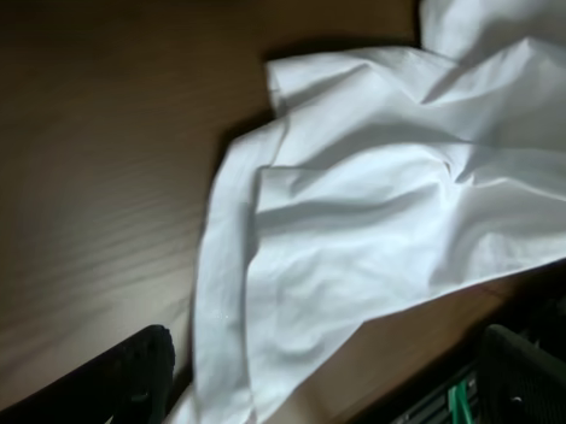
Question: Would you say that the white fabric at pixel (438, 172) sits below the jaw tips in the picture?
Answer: no

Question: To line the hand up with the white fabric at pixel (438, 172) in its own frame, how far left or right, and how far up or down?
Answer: right: 8.5 centimeters and down: 3.5 centimeters

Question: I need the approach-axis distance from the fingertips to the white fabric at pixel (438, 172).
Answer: about 21.1 centimeters

